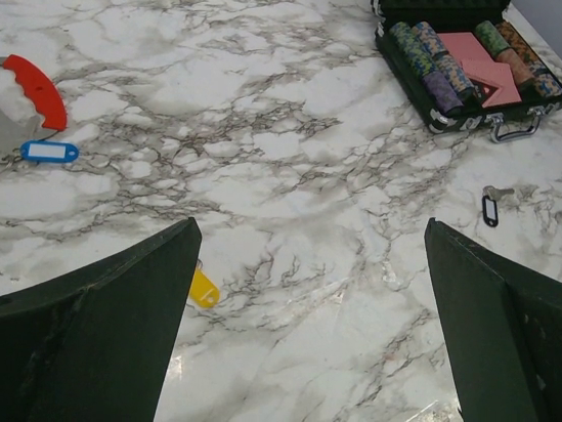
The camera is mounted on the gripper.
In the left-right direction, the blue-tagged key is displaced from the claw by 27.9 centimeters to the left.
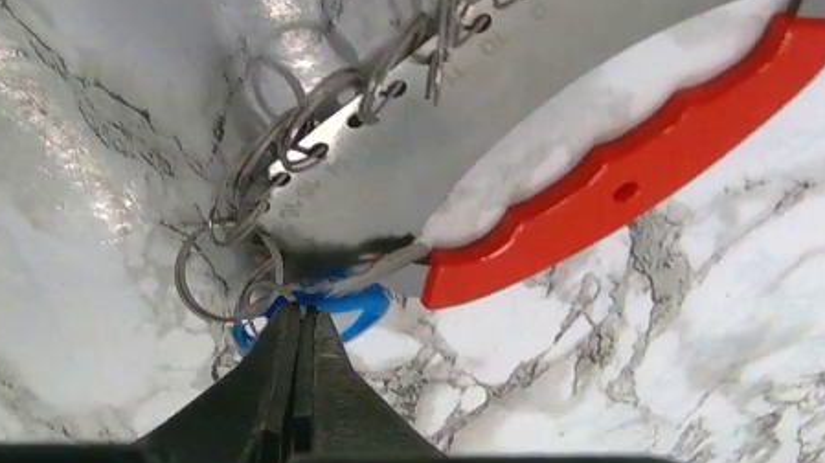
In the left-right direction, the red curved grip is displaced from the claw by 8.0 centimeters to the right.
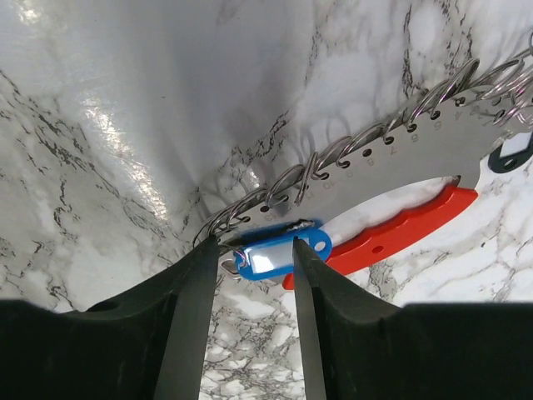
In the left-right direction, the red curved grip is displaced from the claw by 6.9 centimeters to the right.
